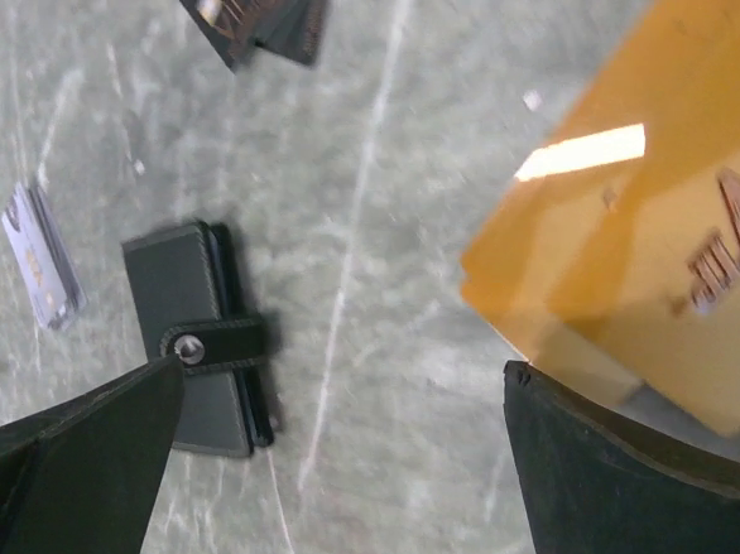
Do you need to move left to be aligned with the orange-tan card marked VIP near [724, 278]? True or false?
false

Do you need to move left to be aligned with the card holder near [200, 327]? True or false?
true

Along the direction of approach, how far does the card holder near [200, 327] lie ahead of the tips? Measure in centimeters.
4.9

